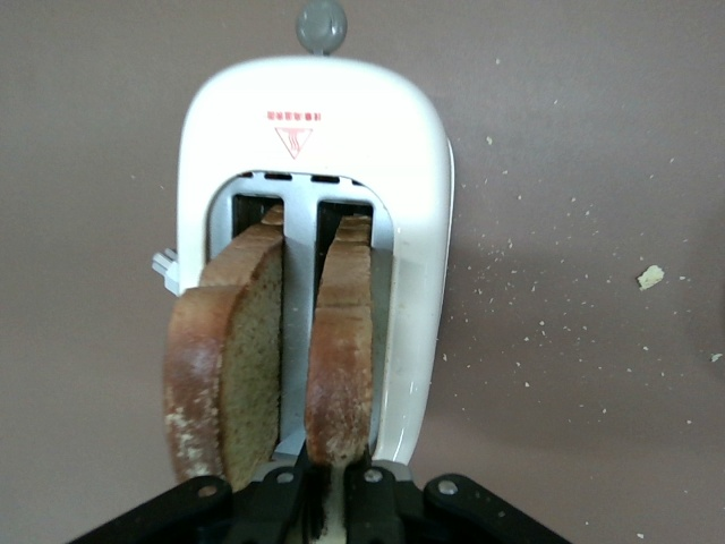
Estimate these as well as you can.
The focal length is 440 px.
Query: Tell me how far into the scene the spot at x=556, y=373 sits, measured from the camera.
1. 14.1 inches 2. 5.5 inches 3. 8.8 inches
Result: 1.
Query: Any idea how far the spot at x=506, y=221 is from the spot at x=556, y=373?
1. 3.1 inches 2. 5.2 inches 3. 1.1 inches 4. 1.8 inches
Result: 2.
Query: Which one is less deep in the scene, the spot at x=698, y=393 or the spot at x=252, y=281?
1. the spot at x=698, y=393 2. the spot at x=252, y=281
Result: 2.
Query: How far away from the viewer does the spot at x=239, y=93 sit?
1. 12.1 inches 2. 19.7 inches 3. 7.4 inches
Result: 3.
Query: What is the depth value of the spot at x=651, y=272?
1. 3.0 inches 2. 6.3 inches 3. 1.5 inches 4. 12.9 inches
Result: 4.
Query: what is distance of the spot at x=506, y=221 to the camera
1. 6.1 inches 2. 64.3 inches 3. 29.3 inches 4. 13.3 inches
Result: 4.
